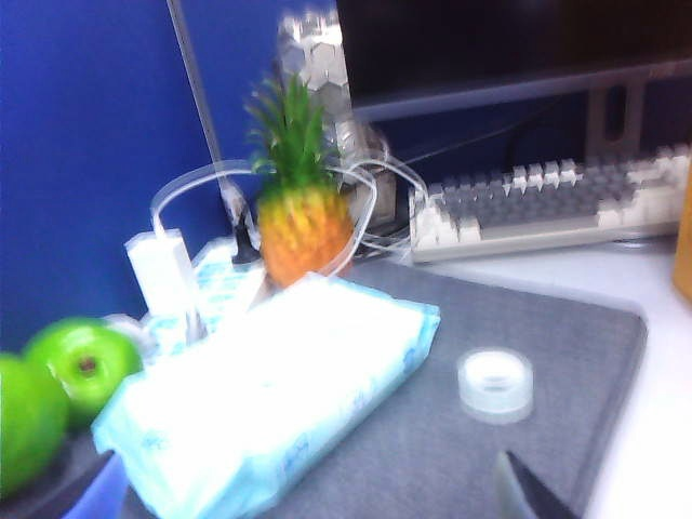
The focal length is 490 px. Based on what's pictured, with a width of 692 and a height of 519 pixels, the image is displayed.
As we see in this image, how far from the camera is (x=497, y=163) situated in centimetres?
65.8

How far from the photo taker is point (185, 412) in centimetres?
28.4

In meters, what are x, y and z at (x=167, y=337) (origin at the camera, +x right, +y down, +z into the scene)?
(-0.169, 0.069, 0.441)

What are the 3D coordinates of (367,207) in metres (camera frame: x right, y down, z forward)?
(0.013, -0.060, 0.544)

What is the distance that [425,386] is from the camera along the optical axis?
1.119ft

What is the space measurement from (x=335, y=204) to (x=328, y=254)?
51 mm

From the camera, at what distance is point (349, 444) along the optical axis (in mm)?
302

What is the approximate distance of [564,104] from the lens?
2.023 ft

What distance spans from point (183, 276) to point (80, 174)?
0.12 meters

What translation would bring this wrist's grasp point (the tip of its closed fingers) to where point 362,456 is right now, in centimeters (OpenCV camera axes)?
(1.4, 7.8, 19.7)

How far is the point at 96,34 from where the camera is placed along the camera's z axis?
1.569ft

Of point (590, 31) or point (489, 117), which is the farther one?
point (489, 117)

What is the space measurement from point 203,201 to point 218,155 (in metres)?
0.10

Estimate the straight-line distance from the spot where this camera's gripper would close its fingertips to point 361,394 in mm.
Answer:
216

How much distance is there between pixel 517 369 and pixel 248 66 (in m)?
0.54

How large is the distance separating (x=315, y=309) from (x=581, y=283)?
0.27m

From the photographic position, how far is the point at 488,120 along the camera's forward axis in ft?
2.04

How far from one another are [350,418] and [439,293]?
0.19m

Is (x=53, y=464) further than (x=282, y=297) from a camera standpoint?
No

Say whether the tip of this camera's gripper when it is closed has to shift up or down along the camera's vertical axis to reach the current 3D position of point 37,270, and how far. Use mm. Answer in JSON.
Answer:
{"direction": "up", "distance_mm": 30}

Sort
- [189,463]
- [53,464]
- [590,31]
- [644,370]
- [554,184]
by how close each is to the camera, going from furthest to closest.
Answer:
[554,184] > [590,31] > [644,370] > [53,464] > [189,463]

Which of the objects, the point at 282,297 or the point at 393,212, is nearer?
the point at 282,297

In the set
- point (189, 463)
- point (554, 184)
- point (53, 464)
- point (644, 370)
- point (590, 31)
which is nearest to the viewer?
point (189, 463)

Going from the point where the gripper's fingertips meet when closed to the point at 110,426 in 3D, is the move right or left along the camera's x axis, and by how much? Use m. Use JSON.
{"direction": "left", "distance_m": 0.137}

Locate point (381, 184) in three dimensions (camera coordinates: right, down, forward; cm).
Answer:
(3.1, -9.1, 58.3)

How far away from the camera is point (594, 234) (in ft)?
1.71

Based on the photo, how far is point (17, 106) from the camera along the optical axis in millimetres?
376
